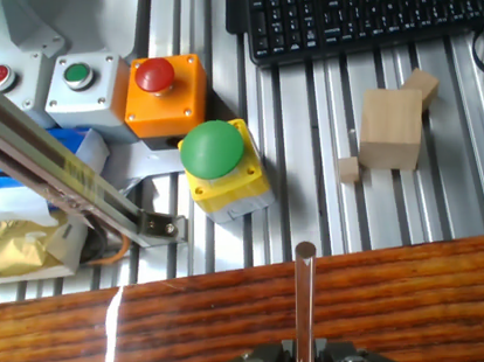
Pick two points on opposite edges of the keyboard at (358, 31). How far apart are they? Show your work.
Actual size ≈ 24.5 cm
Opposite edges: (248, 31), (467, 31)
Size in the image = 467 - 248 = 219 px
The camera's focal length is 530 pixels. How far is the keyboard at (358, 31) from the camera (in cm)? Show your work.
Depth = focal length * actual size / size in the image = 530 * 24.5 / 219 = 59.3 cm
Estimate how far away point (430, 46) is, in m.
0.598
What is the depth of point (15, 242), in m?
0.492
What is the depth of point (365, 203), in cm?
53.4
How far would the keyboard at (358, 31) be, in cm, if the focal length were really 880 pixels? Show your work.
Depth = focal length * actual size / size in the image = 880 * 24.5 / 219 = 98.4 cm
